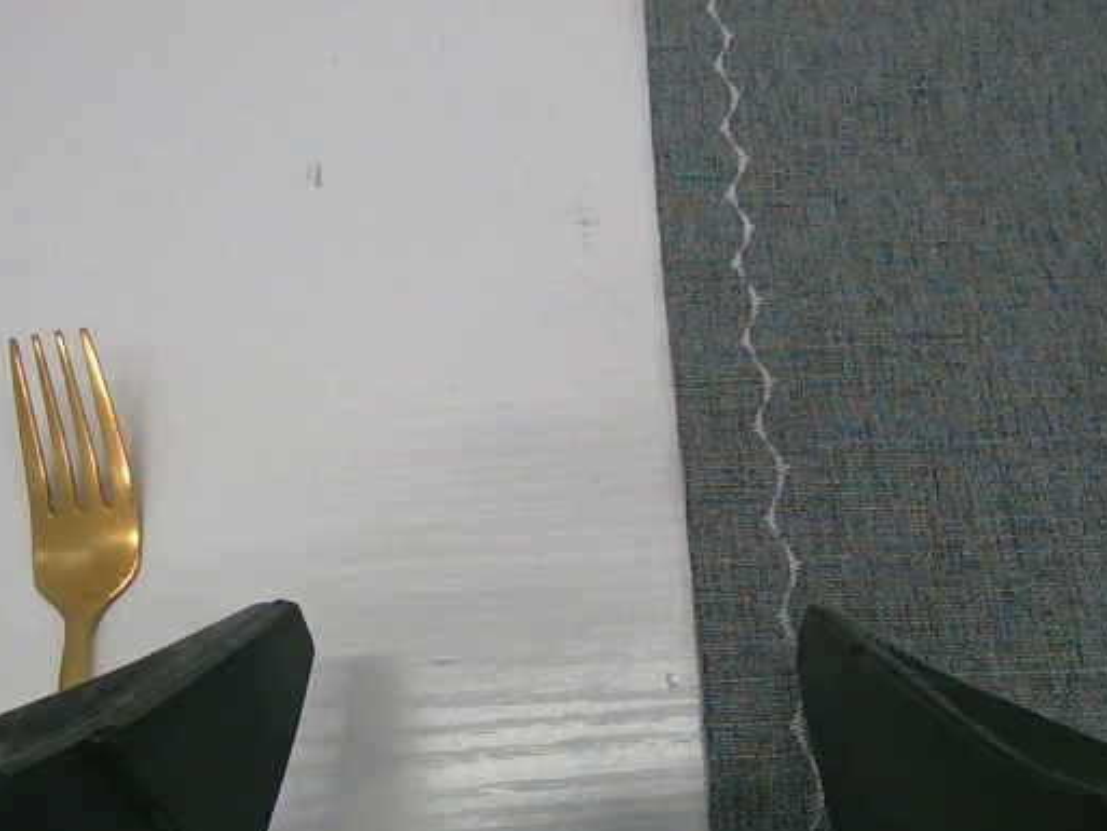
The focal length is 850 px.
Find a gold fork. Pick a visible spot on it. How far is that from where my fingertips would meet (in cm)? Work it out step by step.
Where the fingertips would meet: at (548, 618), depth ≈ 15.0 cm
Gold fork: at (83, 516), depth ≈ 18.8 cm
Forward = object depth − fingertip depth = 18.8 − 15.0 = 3.8 cm
Right of the fingertips ≈ -10.6 cm
Down from the fingertips ≈ -1.8 cm
Straight-line distance = √(forward² + right² + down²) = √(3.8² + (-10.6)² + (-1.8)²) = 11.4 cm
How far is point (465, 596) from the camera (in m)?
0.185
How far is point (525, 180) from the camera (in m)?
0.223
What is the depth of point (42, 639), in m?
0.183
